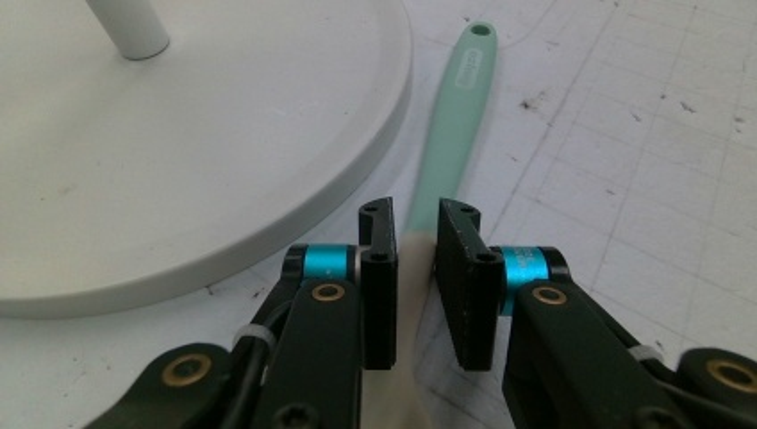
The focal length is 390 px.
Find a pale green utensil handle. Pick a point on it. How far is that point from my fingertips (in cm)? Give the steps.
Where the fingertips would meet: pixel (411, 240), depth: about 11.4 cm
Pale green utensil handle: pixel (466, 81), depth: about 14.5 cm
Ahead = object depth - fingertip depth = 14.5 - 11.4 = 3.1 cm
Right of the fingertips: about 2.3 cm
Down from the fingertips: about -5.7 cm
Distance = sqrt(ahead^2 + right^2 + down^2) = sqrt(3.1^2 + 2.3^2 + (-5.7)^2) = 6.9 cm
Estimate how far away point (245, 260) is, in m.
0.109
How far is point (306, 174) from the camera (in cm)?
11.5
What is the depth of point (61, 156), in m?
0.121
